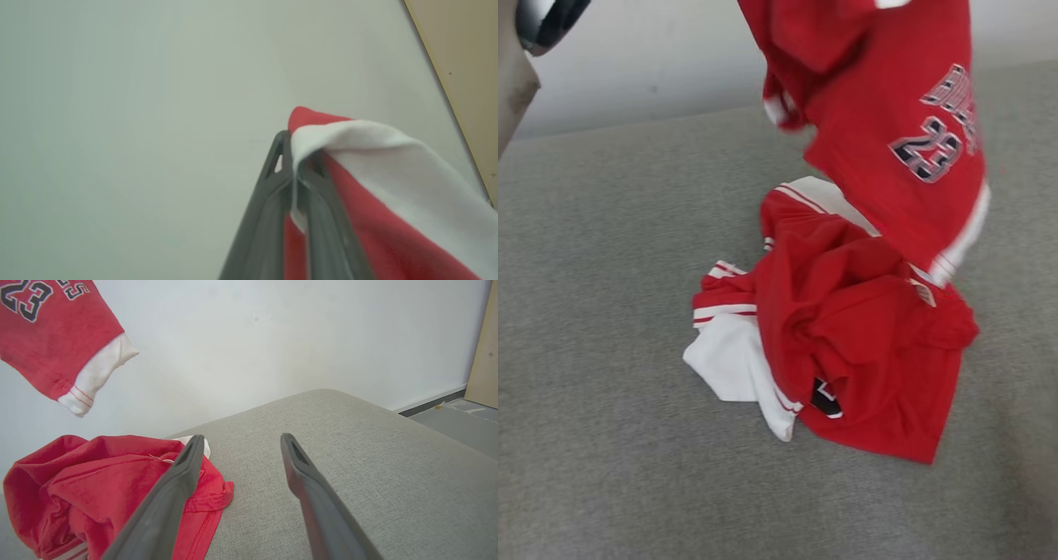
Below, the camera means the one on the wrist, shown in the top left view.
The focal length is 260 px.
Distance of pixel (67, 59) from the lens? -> Approximately 385 mm.
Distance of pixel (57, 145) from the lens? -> Approximately 363 mm.
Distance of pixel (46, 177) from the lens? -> Approximately 355 mm.
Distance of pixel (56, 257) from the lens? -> Approximately 355 mm.
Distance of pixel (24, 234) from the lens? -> Approximately 338 mm.
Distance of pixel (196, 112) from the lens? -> Approximately 436 mm.
